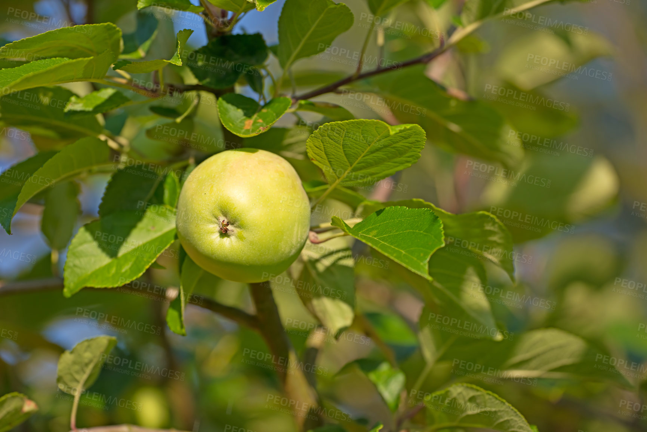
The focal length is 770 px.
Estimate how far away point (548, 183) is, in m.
0.567
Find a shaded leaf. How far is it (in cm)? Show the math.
Position in the image: (447, 115)
Edges: (375, 76), (519, 156)
Apparent size = √((519 - 375)² + (156 - 76)²) = 165 px
Actual size ≈ 10.1 cm
Distance = focal length × actual size / apparent size = 770 × 10.1 / 165 = 47.1 cm
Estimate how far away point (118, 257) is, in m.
0.369
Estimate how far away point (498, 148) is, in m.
0.473
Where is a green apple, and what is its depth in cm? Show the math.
Position in the image: (243, 214)
Edges: (224, 278), (264, 151)
Apparent size = √((264 - 224)² + (278 - 151)²) = 133 px
Actual size ≈ 5.9 cm
Distance = focal length × actual size / apparent size = 770 × 5.9 / 133 = 34.2 cm
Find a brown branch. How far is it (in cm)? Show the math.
Position in the image: (371, 74)
Edges: (293, 98), (446, 48)
Apparent size = √((446 - 293)² + (98 - 48)²) = 161 px
Actual size ≈ 8.7 cm
Distance = focal length × actual size / apparent size = 770 × 8.7 / 161 = 41.6 cm
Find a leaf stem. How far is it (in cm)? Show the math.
Position in the image: (364, 48)
Edges: (356, 76), (373, 19)
Apparent size = √((373 - 356)² + (76 - 19)²) = 59 px
Actual size ≈ 3.2 cm
Distance = focal length × actual size / apparent size = 770 × 3.2 / 59 = 41.8 cm
